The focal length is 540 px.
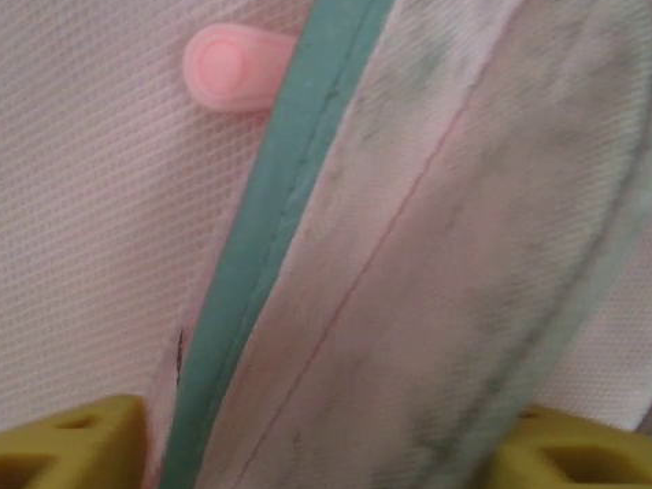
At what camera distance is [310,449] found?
8.5cm

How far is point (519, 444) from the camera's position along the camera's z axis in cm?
7.3

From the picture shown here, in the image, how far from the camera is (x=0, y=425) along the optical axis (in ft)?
0.379

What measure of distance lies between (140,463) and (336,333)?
0.043 metres

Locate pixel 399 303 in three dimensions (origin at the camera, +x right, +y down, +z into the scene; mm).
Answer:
(11, 9, 82)

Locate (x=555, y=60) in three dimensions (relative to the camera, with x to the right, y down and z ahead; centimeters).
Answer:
(3.2, -2.6, 7.7)

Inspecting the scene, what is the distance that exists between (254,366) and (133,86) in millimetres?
56

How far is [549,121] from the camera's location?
7.7 cm

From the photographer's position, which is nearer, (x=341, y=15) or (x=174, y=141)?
(x=341, y=15)

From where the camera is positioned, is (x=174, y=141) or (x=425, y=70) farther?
(x=174, y=141)

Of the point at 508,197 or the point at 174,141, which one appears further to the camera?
the point at 174,141

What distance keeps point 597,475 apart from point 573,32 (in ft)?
0.201

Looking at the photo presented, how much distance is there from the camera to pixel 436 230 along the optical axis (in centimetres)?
8.1

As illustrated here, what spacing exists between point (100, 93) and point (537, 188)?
7.8 cm

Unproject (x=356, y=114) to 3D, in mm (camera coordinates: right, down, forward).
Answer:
(4, -19, 77)

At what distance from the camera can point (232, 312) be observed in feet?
0.260

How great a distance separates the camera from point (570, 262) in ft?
0.245

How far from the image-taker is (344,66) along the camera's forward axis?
0.250 ft

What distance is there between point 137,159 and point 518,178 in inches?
2.64

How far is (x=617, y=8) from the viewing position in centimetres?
7.5

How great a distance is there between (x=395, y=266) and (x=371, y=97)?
25 mm
